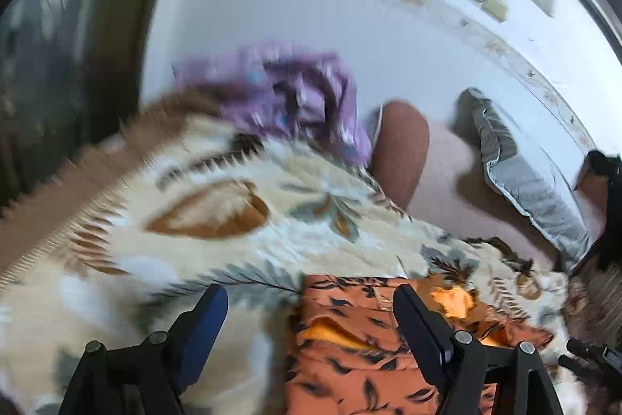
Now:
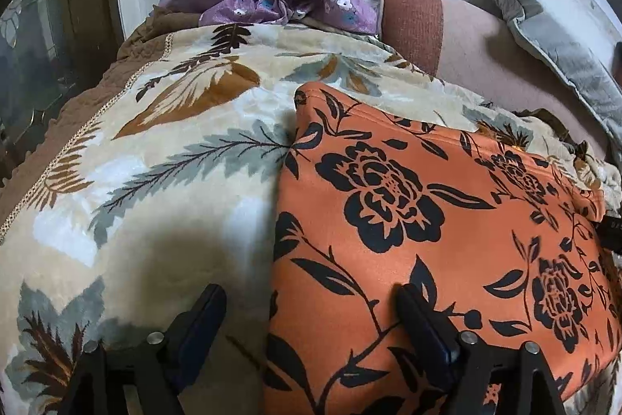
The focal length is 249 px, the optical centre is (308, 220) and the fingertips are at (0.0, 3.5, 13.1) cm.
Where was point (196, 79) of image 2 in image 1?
[220, 201]
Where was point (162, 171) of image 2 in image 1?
[196, 289]
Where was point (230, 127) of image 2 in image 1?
[246, 262]
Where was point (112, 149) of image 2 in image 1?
[142, 243]
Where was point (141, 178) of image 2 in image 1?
[178, 288]
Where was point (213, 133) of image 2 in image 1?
[233, 262]
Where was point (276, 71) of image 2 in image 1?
[282, 206]
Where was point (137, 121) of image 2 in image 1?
[164, 221]
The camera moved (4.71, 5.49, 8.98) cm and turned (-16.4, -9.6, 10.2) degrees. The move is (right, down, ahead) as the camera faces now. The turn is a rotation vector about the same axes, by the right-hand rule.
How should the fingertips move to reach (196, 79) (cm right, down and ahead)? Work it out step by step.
Match in image 1: (220, 201)
Lens distortion: too large to triangulate
Depth ≈ 21.5 cm
Right of the camera ≈ -12.0 cm
Down from the camera ≈ -15.1 cm
Offset = (right, down, depth) - fingertips = (-12.0, -15.1, 21.5) - (0.0, 3.5, 13.1) = (-12.0, -18.6, 8.4) cm
Is that point where the fingertips would close? no
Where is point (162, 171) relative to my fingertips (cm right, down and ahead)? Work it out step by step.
Match in image 1: (196, 289)
Lens distortion: too large to triangulate
Depth ≈ 16.5 cm
Right of the camera ≈ -11.2 cm
Down from the camera ≈ -3.7 cm
Offset = (right, down, depth) - fingertips = (-11.2, -3.7, 16.5) - (0.0, 3.5, 13.1) = (-11.2, -7.2, 3.4) cm
Is that point where the fingertips would close? no
